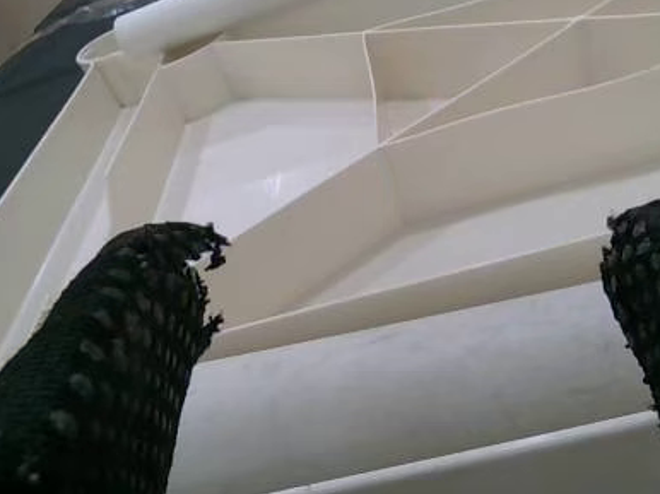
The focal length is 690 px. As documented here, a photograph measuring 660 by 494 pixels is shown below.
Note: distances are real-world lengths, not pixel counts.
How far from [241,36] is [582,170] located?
21.5 cm

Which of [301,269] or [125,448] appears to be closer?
[125,448]

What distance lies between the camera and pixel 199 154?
326 millimetres

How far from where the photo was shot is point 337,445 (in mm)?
133

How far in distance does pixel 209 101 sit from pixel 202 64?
0.065ft

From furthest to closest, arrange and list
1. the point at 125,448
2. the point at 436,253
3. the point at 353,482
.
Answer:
the point at 436,253, the point at 353,482, the point at 125,448

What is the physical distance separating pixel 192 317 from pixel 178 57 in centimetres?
30.7

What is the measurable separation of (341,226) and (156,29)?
7.97 inches

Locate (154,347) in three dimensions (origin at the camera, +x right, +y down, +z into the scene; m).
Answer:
(-0.020, 0.011, 0.080)

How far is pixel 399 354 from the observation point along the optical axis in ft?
0.456

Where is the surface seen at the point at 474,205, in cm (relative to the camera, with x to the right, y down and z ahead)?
(4.6, -1.3, 21.7)

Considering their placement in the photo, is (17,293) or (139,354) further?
(17,293)

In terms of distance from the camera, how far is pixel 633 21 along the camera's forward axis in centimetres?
22.7

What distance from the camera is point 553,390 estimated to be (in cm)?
12.4

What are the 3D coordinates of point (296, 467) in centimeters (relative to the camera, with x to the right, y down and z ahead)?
(-0.6, 4.2, 13.4)

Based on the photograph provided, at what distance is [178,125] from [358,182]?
169mm

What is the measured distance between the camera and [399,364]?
0.451ft

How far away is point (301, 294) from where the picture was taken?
21.2cm

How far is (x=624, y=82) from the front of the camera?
200 mm

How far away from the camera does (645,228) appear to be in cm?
8.8

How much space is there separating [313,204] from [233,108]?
0.165 meters

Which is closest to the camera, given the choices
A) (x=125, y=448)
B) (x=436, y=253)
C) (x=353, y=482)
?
(x=125, y=448)

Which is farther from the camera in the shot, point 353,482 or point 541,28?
point 541,28
